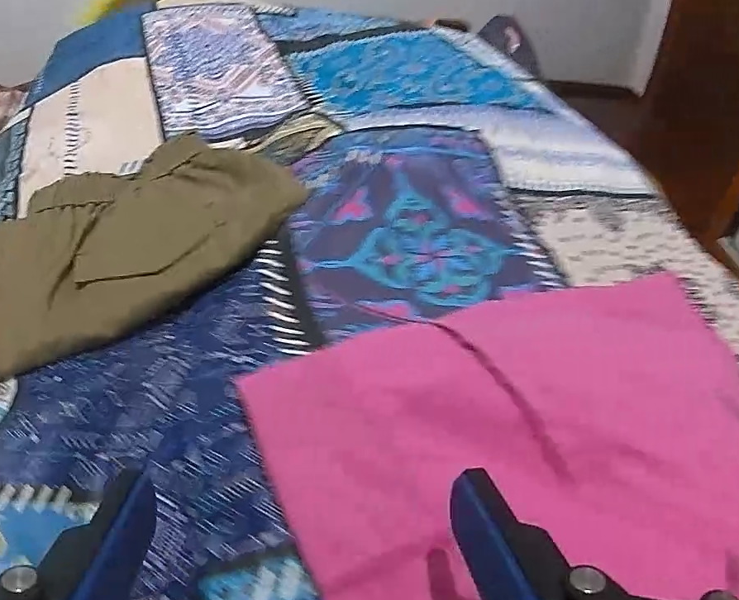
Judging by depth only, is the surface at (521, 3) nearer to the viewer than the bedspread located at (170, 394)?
Nope
